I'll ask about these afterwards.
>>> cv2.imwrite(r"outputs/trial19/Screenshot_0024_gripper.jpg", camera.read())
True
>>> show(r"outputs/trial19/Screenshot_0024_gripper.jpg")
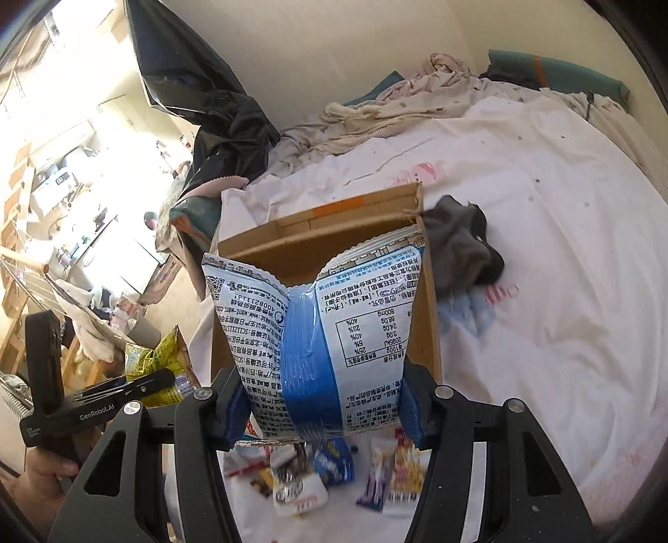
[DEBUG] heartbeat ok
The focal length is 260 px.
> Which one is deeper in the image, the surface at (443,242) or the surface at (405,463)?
The surface at (443,242)
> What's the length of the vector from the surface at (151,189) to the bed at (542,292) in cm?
~347.7 centimeters
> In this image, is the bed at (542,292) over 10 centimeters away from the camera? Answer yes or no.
Yes
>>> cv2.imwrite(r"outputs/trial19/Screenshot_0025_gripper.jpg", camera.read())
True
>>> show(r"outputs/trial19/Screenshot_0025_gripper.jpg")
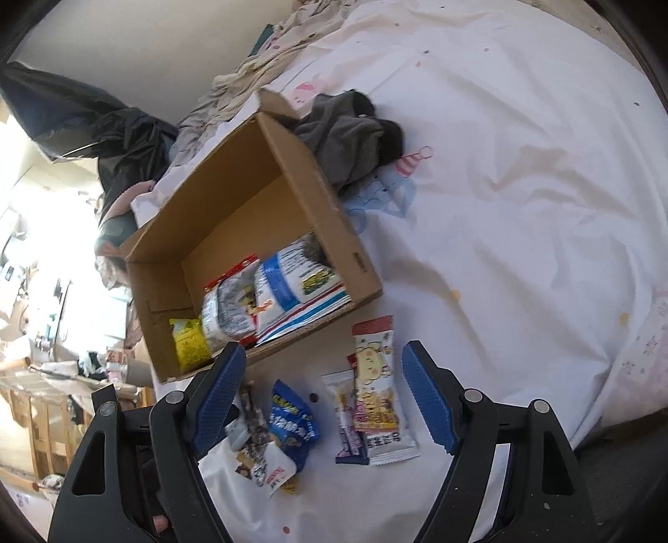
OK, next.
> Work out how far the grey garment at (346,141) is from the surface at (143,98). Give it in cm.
~168.0 centimeters
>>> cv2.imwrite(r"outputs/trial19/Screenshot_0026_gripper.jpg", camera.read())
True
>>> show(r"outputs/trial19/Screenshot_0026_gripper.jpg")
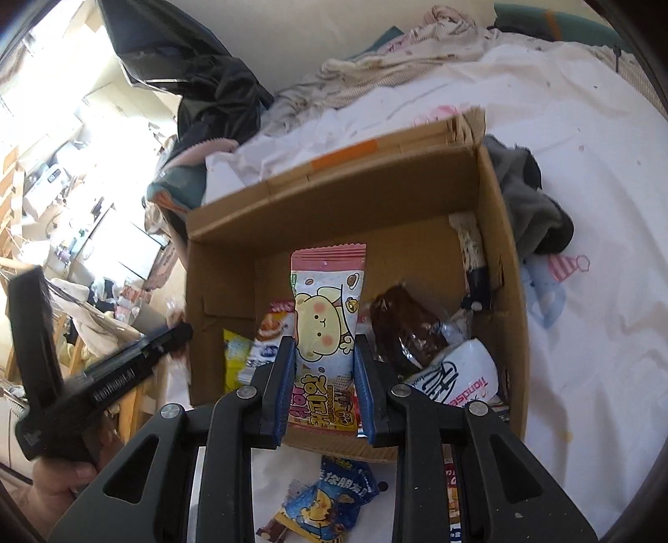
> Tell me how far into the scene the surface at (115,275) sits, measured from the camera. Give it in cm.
~187.5 centimeters
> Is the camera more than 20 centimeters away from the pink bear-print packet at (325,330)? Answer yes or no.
No
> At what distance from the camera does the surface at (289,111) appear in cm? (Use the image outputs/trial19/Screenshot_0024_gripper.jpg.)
~144.9 centimeters
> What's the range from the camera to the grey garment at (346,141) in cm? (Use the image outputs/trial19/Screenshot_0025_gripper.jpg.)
~26.2 centimeters
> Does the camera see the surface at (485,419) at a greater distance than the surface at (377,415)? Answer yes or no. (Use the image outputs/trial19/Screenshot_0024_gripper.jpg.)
No
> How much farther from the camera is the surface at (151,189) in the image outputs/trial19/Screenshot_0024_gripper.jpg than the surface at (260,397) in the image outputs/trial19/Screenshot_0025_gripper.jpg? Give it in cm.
225.2 centimeters
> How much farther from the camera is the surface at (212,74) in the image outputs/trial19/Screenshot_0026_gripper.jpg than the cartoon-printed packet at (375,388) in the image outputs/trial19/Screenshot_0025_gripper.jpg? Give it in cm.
48.1 centimeters
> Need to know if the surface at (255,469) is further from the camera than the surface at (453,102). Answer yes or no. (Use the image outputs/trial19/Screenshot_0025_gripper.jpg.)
No
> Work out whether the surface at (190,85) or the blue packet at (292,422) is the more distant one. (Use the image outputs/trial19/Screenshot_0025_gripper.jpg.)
The surface at (190,85)
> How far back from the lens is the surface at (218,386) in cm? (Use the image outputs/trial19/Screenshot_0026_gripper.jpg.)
~25.1 centimeters
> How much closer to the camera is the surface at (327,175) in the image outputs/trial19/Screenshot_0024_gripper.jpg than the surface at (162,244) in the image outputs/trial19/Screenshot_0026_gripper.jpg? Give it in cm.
173.7 centimeters
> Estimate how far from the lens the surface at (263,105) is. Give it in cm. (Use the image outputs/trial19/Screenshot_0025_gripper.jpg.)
~19.5 centimeters
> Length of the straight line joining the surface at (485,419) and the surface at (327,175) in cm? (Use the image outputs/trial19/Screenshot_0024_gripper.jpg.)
~78.7 centimeters
